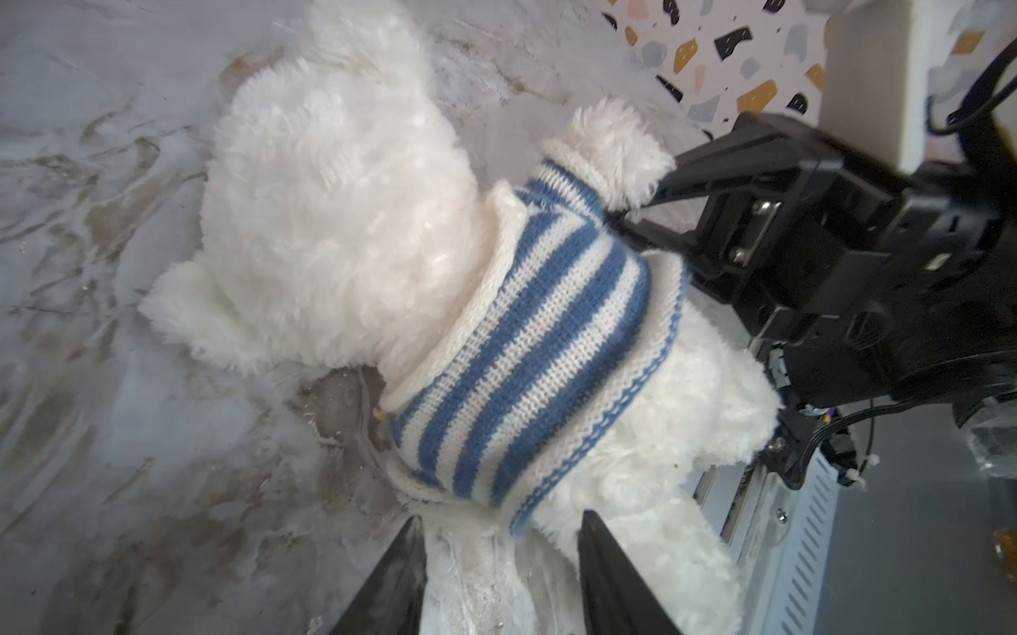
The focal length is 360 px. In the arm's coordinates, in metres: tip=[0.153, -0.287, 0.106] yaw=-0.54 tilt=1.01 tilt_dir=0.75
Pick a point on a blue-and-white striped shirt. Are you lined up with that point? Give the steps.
Blue-and-white striped shirt: at (529, 341)
Going straight down, the gripper lands at: (417, 539)
Error right in the image ~ 0.005 m
Error up in the image ~ 0.050 m
Image right, in the arm's axes = (cos(yaw), sin(yaw)) = (cos(-0.54), sin(-0.54)) = (0.858, -0.514)
Image up, in the arm's axes = (-sin(yaw), cos(yaw)) = (0.514, 0.858)
Move = error right * image right + error up * image up = 0.005 * (0.858, -0.514) + 0.050 * (0.514, 0.858) = (0.030, 0.040) m
New position = tip + move = (0.153, -0.287) + (0.030, 0.040) = (0.183, -0.247) m
Length of the move = sqrt(0.030**2 + 0.040**2) = 0.050 m
Lined up (within 0.02 m)? 0.050 >= 0.02, so no
